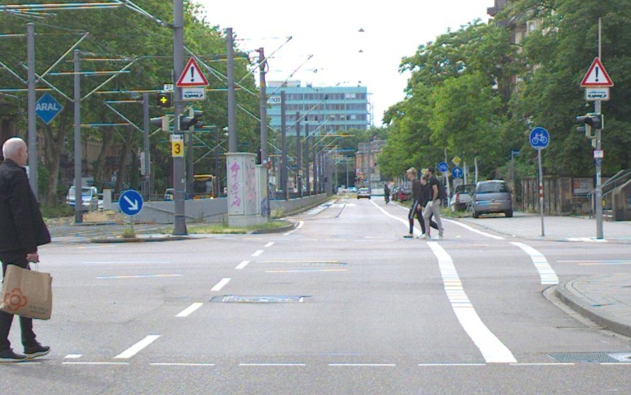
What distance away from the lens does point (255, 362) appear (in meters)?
17.6

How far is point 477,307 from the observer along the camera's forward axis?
86.5 feet

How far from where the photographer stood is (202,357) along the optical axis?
1817cm

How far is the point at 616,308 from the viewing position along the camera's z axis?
24.9 meters

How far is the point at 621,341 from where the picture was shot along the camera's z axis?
20.1 meters

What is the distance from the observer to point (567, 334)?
70.8ft

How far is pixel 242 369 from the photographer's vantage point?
55.0ft
